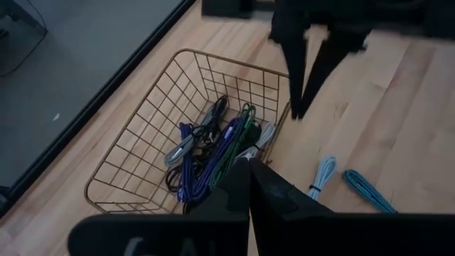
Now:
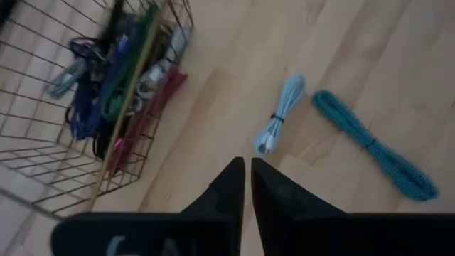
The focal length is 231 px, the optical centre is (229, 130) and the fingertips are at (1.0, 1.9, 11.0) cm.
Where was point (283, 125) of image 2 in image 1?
[320, 194]
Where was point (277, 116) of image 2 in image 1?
[315, 187]
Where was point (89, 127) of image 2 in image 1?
[195, 193]
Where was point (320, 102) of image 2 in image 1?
[348, 179]
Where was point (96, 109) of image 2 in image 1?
[202, 179]
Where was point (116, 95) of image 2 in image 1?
[219, 171]
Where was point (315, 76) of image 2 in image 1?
[343, 158]
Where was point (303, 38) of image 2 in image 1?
[332, 128]
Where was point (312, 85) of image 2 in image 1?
[341, 165]
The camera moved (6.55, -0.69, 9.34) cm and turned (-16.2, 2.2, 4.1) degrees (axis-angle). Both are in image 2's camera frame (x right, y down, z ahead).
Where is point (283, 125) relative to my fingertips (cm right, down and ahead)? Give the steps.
Same point in image 1: (320, 194)
Lens distortion: small
Without the rotation = (320, 194) rotated by (16.2, -2.2, -4.1) degrees = (309, 121)
Disparity in x = 309 - 283 = 26 px
Pixels from centre = 309 - 229 = 80 px
Depth = (focal length × move right - pixels from centre × move ahead) / disparity = (231 × 6.55 - 80 × 9.34) / 26 = (1513.05 - 747.2) / 26 = 765.85 / 26 = 29.5 cm
Right of the camera = (x - centre x) × depth / focal length = (283 - 229) × 29.5 / 231 = 6.9 cm
Down from the camera = (y - centre y) × depth / focal length = (125 - 130) × 29.5 / 231 = -0.6 cm
From the fingertips = (right, down, depth) - fingertips = (6.9, -0.6, 29.5) - (1.0, 1.9, 11.0) = (5.9, -2.5, 18.5) cm
Is that point where the fingertips would close? no
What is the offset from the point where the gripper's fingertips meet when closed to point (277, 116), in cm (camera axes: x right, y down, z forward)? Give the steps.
Same point in image 1: (315, 187)
Lens distortion: small
Without the rotation = (315, 187) rotated by (16.2, -2.2, -4.1) degrees = (304, 115)
Disparity in x = 304 - 277 = 27 px
Pixels from centre = 304 - 229 = 75 px
Depth = (focal length × move right - pixels from centre × move ahead) / disparity = (231 × 6.55 - 75 × 9.34) / 27 = (1513.05 - 700.5) / 27 = 812.55 / 27 = 30.1 cm
Right of the camera = (x - centre x) × depth / focal length = (277 - 229) × 30.1 / 231 = 6.3 cm
Down from the camera = (y - centre y) × depth / focal length = (116 - 130) × 30.1 / 231 = -1.8 cm
From the fingertips = (right, down, depth) - fingertips = (6.3, -1.8, 30.1) - (1.0, 1.9, 11.0) = (5.3, -3.7, 19.1) cm
Is that point where the fingertips would close? no
